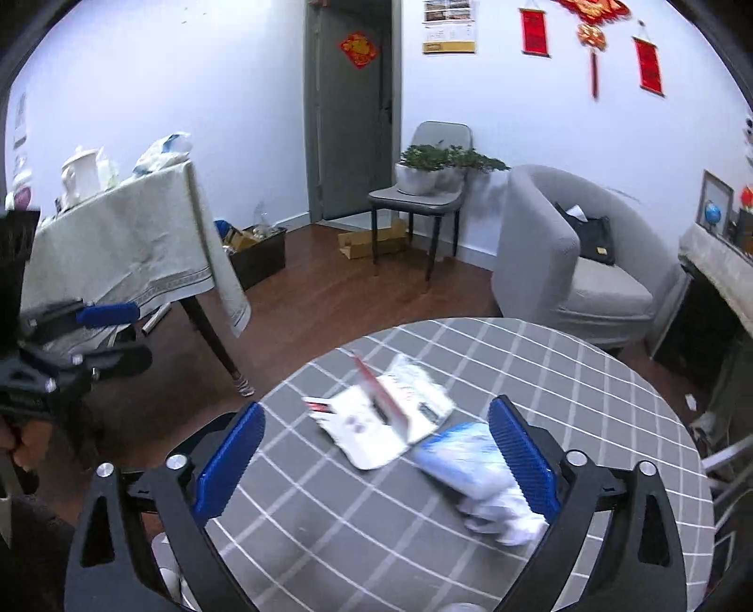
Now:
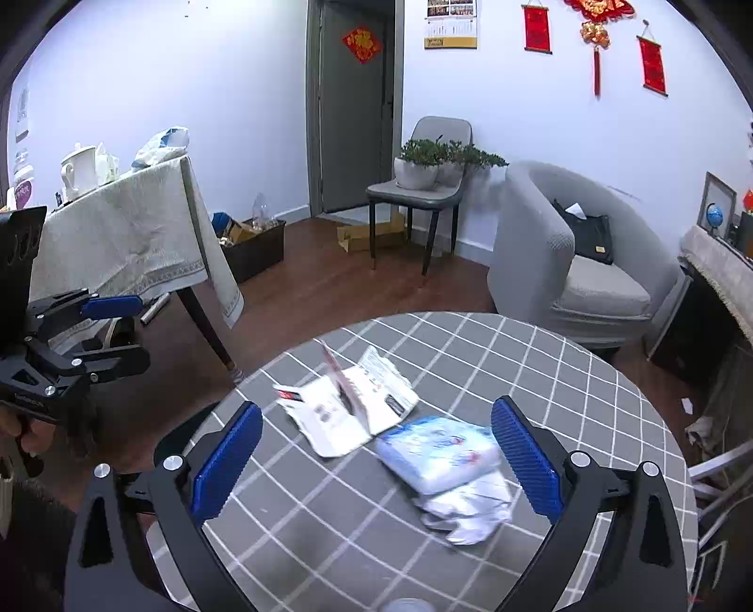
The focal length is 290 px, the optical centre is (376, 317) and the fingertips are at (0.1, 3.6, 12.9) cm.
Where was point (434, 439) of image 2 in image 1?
[479, 445]
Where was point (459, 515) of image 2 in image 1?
[510, 516]
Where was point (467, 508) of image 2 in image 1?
[516, 509]
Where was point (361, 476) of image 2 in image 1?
[401, 486]
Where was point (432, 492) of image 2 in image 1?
[484, 496]
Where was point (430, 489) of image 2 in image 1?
[483, 494]
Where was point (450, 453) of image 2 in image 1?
[497, 457]
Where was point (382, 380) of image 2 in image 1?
[414, 388]
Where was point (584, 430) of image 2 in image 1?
[606, 427]
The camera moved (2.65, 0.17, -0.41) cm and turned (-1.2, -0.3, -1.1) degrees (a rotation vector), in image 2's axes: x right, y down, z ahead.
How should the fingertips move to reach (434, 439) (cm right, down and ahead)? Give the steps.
Match in image 1: (479, 445)
Lens distortion: too large to triangulate
Depth: about 16.1 cm
Right of the camera: about 3.5 cm
Down from the camera: about 7.4 cm
From the fingertips = (right, down, depth) - fingertips = (3.5, 7.4, 16.1) - (0.1, 3.6, 12.9) = (3.4, 3.8, 3.2) cm
Would closing now pinch that exact spot? no
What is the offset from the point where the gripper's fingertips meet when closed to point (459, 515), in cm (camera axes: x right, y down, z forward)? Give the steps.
Match in image 1: (510, 516)
Lens distortion: too large to triangulate
Depth: about 12.5 cm
Right of the camera: about 4.5 cm
Down from the camera: about 10.7 cm
From the fingertips = (right, down, depth) - fingertips = (4.5, 10.7, 12.5) - (0.1, 3.6, 12.9) = (4.4, 7.1, -0.4) cm
Would closing now pinch that exact spot? no
